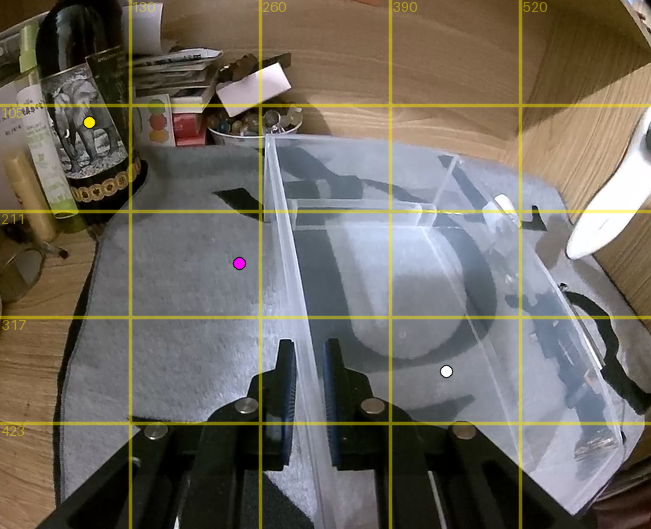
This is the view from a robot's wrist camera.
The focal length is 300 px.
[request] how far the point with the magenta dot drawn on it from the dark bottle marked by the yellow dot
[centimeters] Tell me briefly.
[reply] Around 15.4 cm.
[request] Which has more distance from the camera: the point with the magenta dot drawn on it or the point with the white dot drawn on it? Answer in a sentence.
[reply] The point with the magenta dot drawn on it is more distant.
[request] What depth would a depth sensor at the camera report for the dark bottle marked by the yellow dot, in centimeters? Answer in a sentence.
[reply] It's roughly 13.4 cm from the lens.
